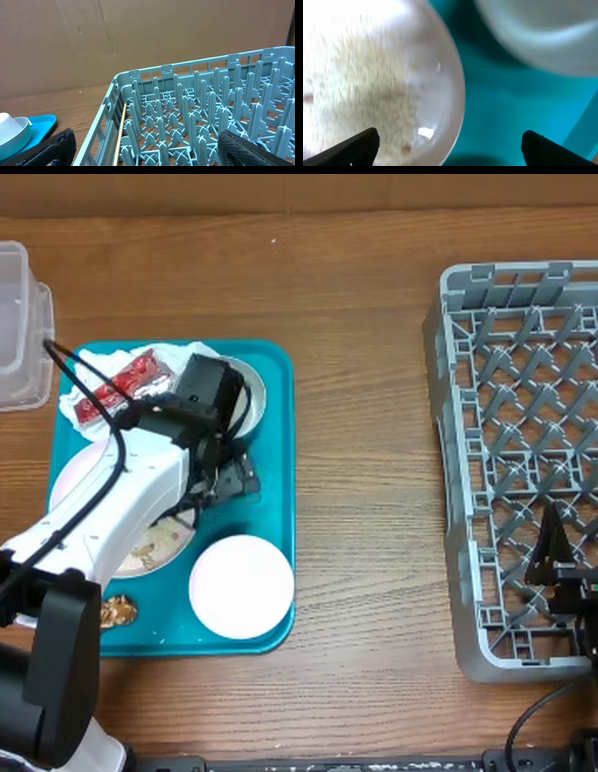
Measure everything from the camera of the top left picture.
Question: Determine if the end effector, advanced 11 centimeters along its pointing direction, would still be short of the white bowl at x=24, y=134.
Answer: yes

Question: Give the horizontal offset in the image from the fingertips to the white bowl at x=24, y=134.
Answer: Estimate: 30.4 centimeters to the left.

